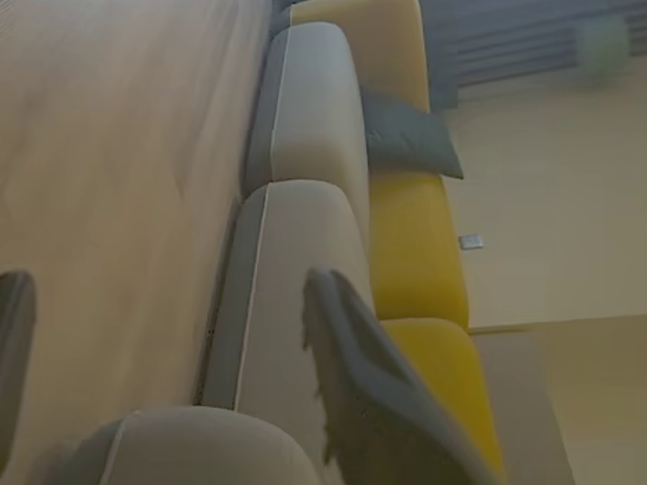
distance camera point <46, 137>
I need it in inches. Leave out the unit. 37.3
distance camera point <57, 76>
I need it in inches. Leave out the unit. 39.6
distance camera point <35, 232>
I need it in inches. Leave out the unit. 35.0
